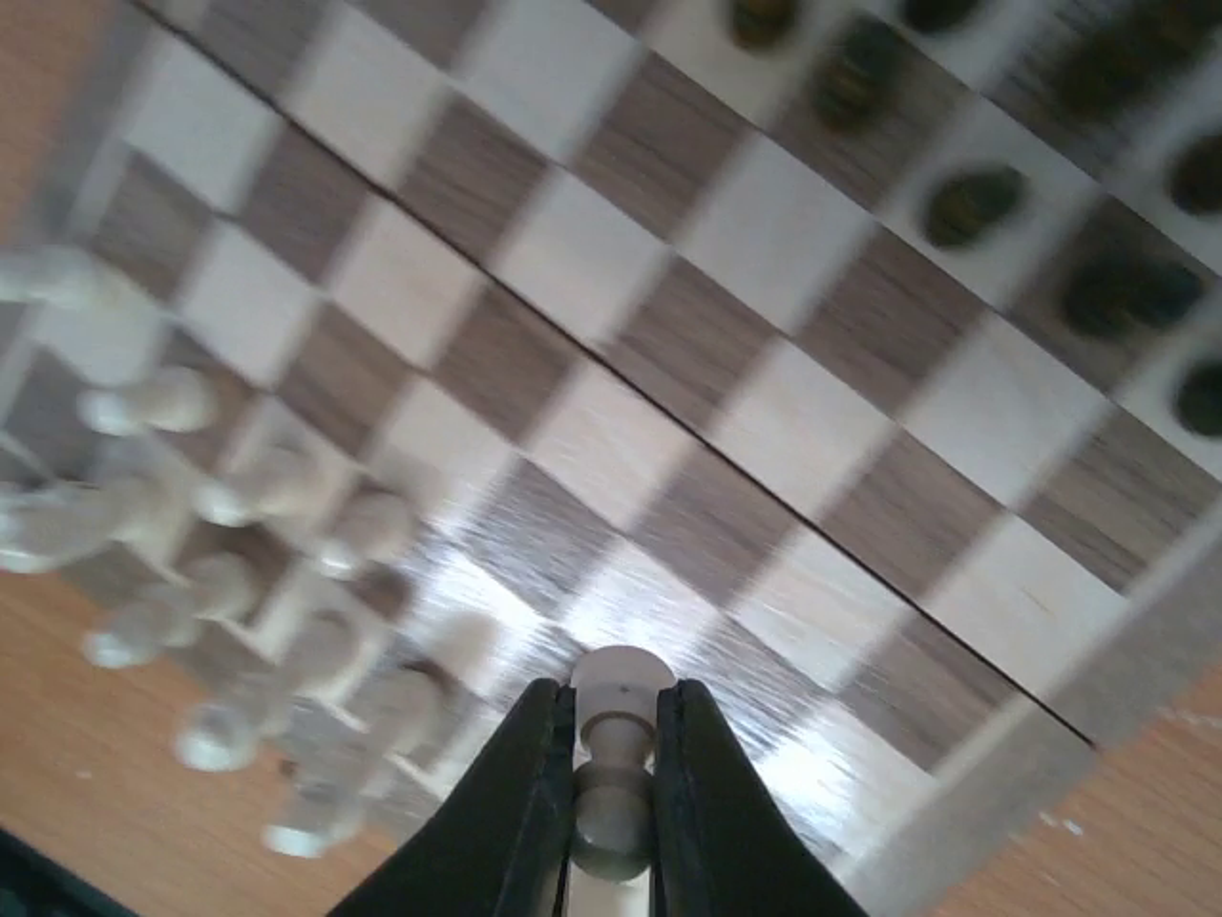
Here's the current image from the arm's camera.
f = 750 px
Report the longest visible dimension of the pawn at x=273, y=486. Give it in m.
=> 0.029 metres.
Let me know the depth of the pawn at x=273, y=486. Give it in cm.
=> 17.7 centimetres.
